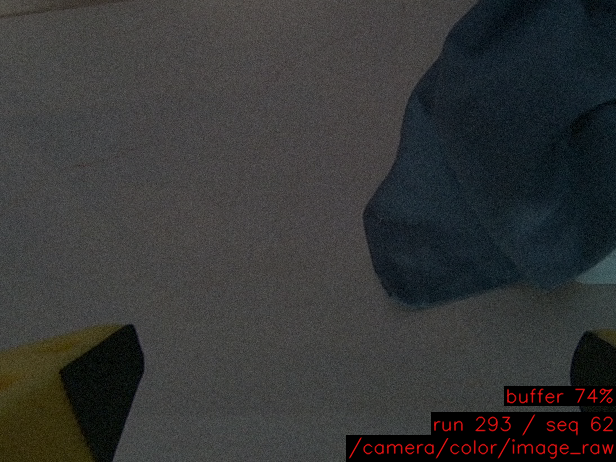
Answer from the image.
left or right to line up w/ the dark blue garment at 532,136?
right
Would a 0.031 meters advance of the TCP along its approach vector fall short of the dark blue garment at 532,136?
yes
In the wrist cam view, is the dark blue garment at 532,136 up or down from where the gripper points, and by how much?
up 0.028 meters
